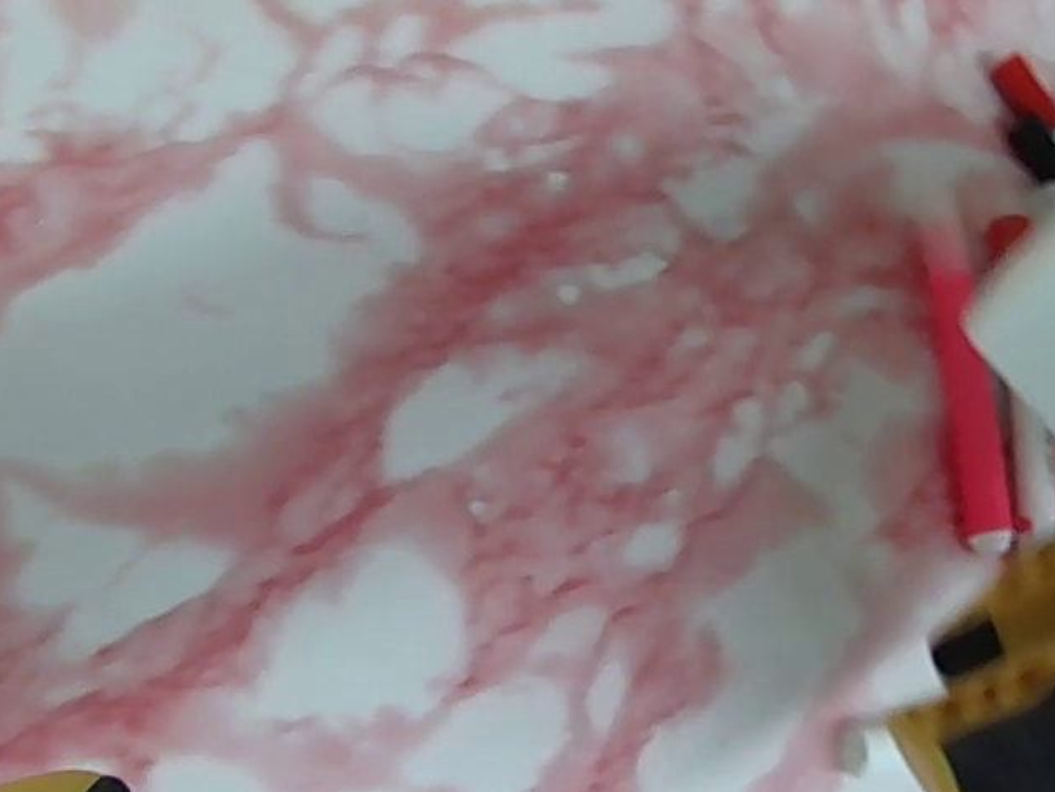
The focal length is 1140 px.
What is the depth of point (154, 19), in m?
0.298
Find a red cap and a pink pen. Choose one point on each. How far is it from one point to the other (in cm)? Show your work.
Red cap: pixel (1015, 77), depth ≈ 45.2 cm
Pink pen: pixel (940, 273), depth ≈ 39.2 cm
Difference across the image ≈ 9.9 cm
Depth difference = 45.2 − 39.2 = 6.0 cm
Straight-line distance = √(difference across the image² + depth difference²) = √(9.9² + 6.0²) = 11.6 cm
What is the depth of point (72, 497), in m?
0.241
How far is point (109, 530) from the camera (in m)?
0.243
